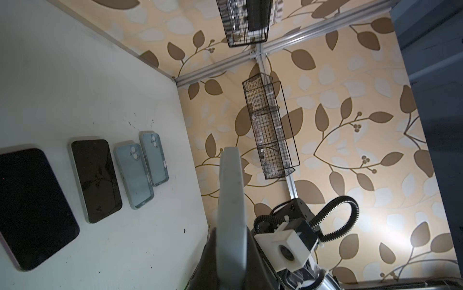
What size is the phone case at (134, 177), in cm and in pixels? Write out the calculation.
Physical span ≈ 14.9 cm
Opposite edges: (126, 145), (142, 205)
Apparent span = √((142 - 126)² + (205 - 145)²) = 62 px
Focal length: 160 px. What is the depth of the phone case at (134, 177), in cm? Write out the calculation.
Distance from the camera = focal length · physical span / apparent span = 160 · 14.9 / 62 = 38.5 cm
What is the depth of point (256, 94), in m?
0.712
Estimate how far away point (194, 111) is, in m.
0.818
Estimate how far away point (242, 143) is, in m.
0.771
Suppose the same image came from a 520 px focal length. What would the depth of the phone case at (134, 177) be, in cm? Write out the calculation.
Distance from the camera = focal length · physical span / apparent span = 520 · 14.9 / 62 = 125.0 cm
